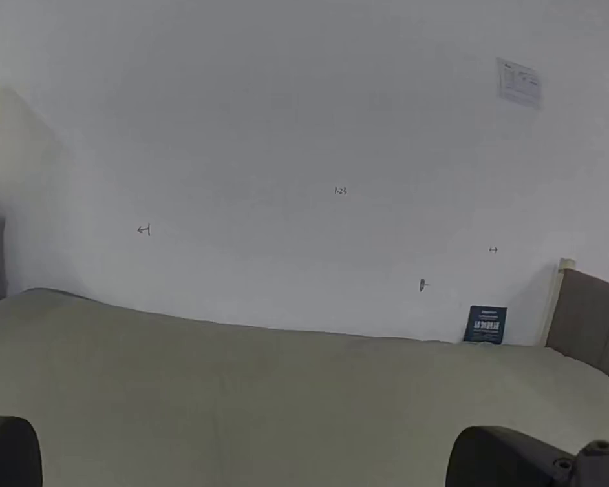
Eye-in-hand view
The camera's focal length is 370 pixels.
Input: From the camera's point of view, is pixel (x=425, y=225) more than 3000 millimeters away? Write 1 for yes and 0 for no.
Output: 0
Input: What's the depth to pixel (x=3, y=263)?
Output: It's about 1114 millimeters away.
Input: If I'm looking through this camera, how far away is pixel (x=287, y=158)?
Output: 1153 millimeters, roughly.
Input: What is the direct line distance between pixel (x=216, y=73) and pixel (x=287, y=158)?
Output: Roughly 365 millimeters.
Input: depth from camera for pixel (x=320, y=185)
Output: I'd say 1175 millimeters.
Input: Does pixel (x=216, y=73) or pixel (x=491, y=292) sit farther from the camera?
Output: Pixel (x=491, y=292), by depth.
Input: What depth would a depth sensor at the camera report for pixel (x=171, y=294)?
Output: 1185 millimeters or so.
